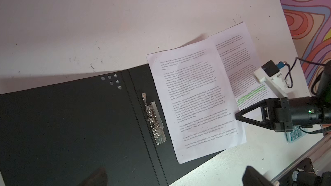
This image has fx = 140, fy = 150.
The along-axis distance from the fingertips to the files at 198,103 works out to 30.6 centimeters.
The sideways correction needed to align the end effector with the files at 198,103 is 8.4 centimeters right.
